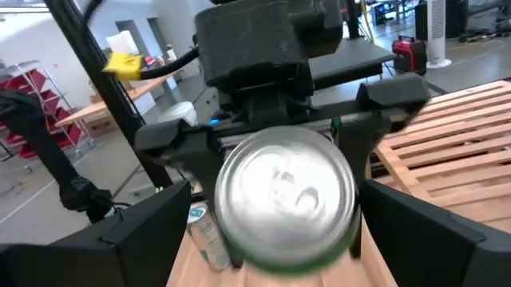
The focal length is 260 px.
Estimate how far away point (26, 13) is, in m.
3.782
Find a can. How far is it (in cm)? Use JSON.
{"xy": [288, 198], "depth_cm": 9.7}
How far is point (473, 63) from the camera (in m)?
2.853
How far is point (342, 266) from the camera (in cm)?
42.6
